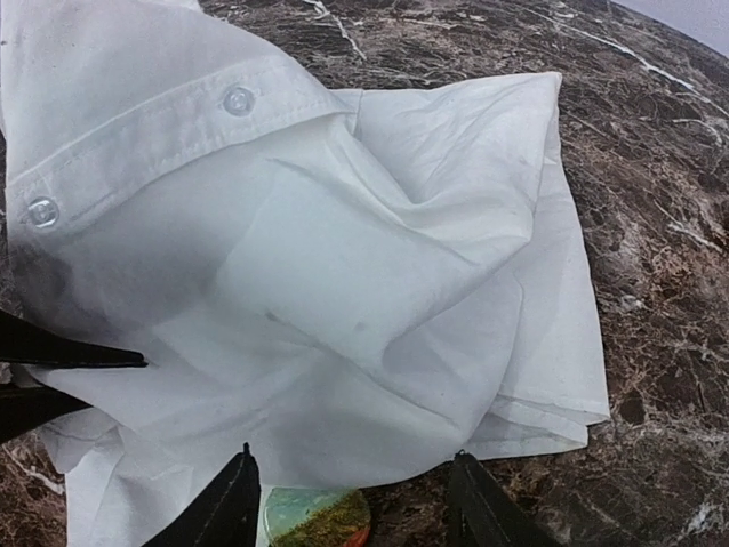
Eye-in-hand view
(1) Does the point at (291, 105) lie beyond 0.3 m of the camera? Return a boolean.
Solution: False
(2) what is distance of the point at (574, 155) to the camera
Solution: 0.217 m.
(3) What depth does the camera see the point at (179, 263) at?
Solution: 0.141 m.
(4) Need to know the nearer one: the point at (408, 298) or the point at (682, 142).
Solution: The point at (408, 298).
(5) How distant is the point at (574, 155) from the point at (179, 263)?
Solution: 0.230 m.
